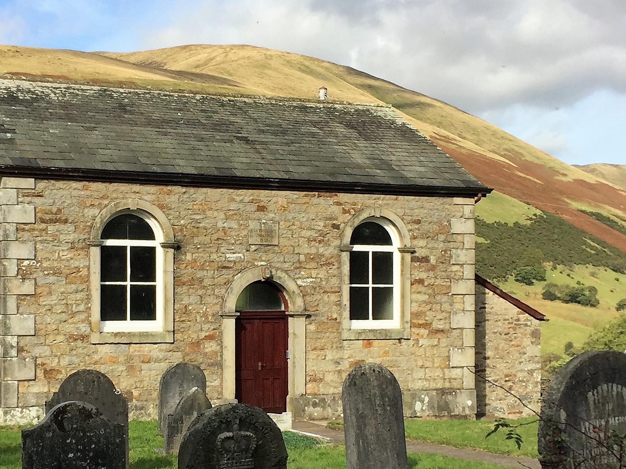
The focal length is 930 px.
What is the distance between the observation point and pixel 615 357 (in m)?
4.86

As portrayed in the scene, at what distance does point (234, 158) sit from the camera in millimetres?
18981

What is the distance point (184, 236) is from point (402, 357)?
212 inches

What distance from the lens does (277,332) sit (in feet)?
61.7

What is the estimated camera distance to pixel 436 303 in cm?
2028

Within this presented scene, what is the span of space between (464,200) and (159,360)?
7740 mm

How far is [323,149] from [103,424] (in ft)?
43.2

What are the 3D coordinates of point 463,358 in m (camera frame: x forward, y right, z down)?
(20.37, 3.24, 2.71)

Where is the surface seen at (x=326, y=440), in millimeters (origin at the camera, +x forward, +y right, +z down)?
(15278, 207, 3421)

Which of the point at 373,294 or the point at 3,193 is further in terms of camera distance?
the point at 373,294

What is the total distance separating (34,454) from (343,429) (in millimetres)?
8082

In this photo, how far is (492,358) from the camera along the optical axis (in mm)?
22381

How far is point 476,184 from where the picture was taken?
2074 centimetres

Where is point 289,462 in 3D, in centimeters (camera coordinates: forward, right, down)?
(1277, -34, 318)

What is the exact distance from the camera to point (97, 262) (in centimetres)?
1722

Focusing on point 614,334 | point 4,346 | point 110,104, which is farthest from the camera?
point 614,334

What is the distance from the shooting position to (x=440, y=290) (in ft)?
66.9

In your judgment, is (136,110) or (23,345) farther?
(136,110)

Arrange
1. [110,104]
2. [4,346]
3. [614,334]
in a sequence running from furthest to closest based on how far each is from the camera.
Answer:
[614,334]
[110,104]
[4,346]

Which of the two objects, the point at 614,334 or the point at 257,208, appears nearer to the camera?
the point at 257,208

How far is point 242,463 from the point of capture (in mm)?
6125

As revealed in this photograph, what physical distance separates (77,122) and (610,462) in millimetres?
15854

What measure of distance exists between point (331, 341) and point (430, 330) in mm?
2355
